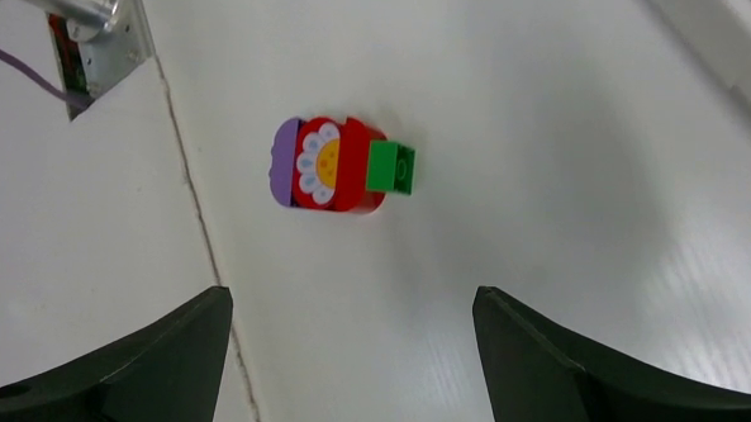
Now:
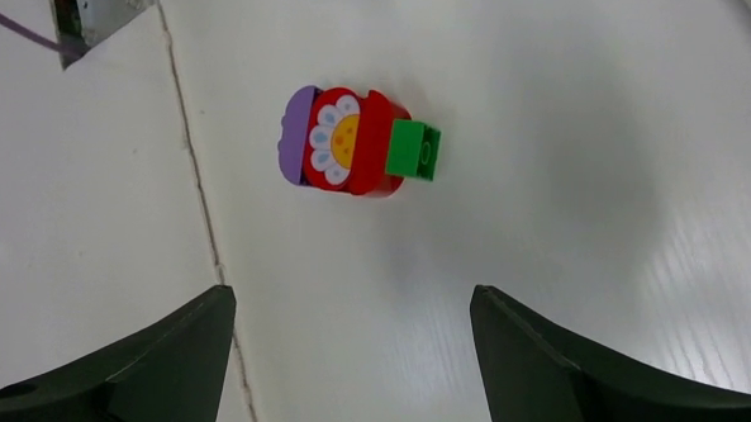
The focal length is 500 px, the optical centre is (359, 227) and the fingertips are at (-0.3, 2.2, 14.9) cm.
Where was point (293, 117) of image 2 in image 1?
[281, 146]
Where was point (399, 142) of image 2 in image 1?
[377, 161]
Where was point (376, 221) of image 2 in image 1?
[364, 235]
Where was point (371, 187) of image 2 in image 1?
[354, 204]
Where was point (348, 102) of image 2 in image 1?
[329, 129]
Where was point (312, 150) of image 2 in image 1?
[299, 174]
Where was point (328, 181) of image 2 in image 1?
[315, 201]
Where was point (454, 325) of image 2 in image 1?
[450, 335]
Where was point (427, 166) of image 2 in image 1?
[404, 181]
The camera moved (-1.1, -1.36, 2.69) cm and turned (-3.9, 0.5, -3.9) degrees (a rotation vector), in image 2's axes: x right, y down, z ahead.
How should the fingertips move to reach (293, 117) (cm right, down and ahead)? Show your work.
In image 1: (281, 146)
Lens distortion: small, but the shift is too small to rely on once the turn is undone
Depth ≈ 31.8 cm
Right of the camera = (x - centre x) × depth / focal length = (293 - 359) × 31.8 / 500 = -4.2 cm
Down from the camera = (y - centre y) × depth / focal length = (117 - 227) × 31.8 / 500 = -7.0 cm
From the fingertips = (right, down, depth) - fingertips = (-4.2, -7.0, 31.8) - (-0.3, 2.2, 14.9) = (-3.9, -9.2, 16.9) cm
Between the fingers? no
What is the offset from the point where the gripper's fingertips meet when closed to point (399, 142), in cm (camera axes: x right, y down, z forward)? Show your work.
In image 1: (377, 161)
Lens distortion: small
Corrected for the turn = (377, 161) rotated by (3.9, -0.5, 3.9) degrees = (378, 127)
Disparity in x = 378 - 399 = -21 px
Pixels from centre = 378 - 359 = 19 px
Depth = (focal length × move right - pixels from centre × move ahead) / disparity = (500 × (-1.1) - 19 × 2.69) / (-21) = (-550 - 51.11) / (-21) = -601.11 / (-21) = 28.6 cm
Right of the camera = (x - centre x) × depth / focal length = (399 - 359) × 28.6 / 500 = 2.3 cm
Down from the camera = (y - centre y) × depth / focal length = (142 - 227) × 28.6 / 500 = -4.9 cm
From the fingertips = (right, down, depth) - fingertips = (2.3, -4.9, 28.6) - (-0.3, 2.2, 14.9) = (2.6, -7.1, 13.7) cm
Between the fingers? no
